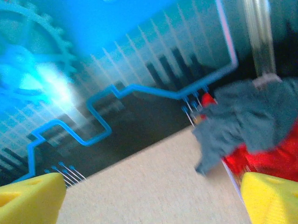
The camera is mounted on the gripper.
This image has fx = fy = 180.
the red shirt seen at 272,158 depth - 35.2 cm
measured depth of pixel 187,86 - 59.2 cm
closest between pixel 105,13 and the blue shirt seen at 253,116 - The blue shirt seen at 253,116
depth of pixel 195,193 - 49.5 cm
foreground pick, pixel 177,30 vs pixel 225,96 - Pixel 177,30
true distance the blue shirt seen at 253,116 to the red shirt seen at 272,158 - 8.8 cm
